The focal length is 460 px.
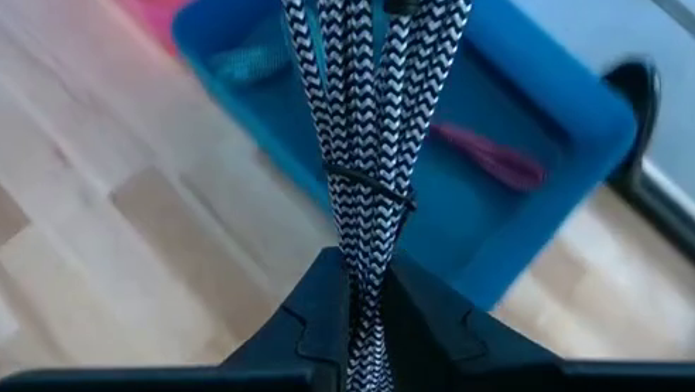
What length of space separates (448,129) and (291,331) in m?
0.29

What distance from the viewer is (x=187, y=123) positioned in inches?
12.68

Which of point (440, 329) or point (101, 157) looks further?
point (101, 157)

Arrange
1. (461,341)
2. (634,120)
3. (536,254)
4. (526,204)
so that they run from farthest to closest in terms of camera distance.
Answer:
(526,204) > (634,120) > (536,254) > (461,341)

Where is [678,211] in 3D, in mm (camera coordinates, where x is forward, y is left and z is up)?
(349, -245, -11)

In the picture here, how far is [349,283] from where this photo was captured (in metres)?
0.09

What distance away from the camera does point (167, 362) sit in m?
0.28

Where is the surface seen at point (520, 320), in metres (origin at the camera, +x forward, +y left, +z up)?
(0.325, -0.120, -0.086)

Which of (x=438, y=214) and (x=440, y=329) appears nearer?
(x=440, y=329)

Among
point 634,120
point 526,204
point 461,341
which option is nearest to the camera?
point 461,341

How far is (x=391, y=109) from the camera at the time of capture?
0.267 ft

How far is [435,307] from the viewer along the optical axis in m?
0.07

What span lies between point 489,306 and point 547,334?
9.9cm

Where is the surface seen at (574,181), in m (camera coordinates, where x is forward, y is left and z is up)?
(0.301, -0.146, 0.009)

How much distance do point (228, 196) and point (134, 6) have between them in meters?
0.15

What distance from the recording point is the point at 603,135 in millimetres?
317

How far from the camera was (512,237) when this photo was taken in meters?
0.31

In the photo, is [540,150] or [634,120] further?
[540,150]

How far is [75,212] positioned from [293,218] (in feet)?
0.48

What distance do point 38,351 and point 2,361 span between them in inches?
0.84

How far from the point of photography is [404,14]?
75 millimetres

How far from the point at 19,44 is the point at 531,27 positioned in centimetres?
36.1

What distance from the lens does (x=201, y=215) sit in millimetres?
309
